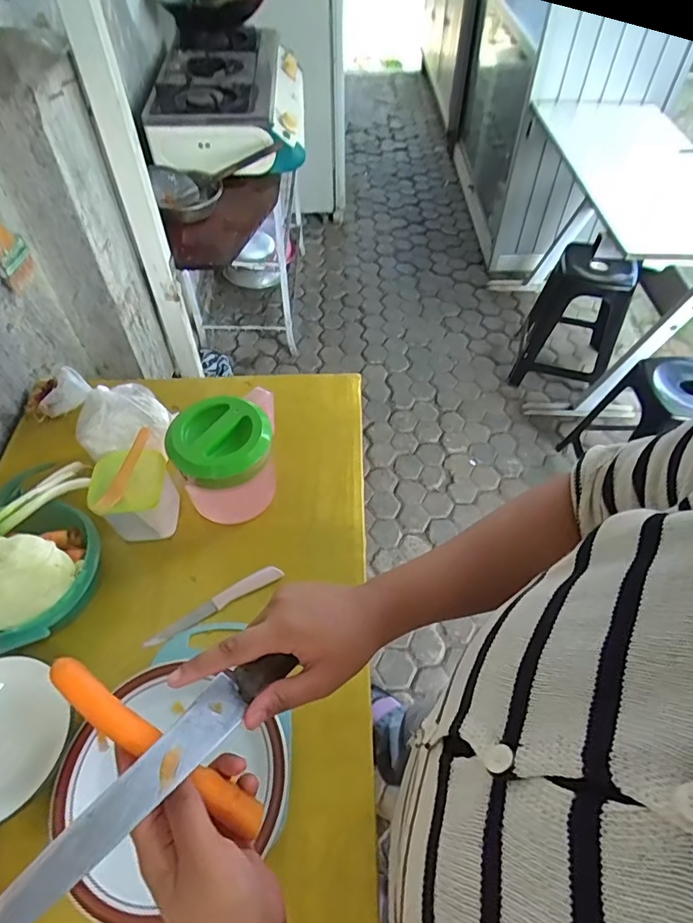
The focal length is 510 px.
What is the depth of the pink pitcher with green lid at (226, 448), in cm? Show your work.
Edges: (219, 396), (219, 524)
True size ≈ 18.6 cm
Size in pixels = 524 - 396 = 128 px
Distance = focal length × true size / size in pixels = 510 × 18.6 / 128 = 74.1 cm
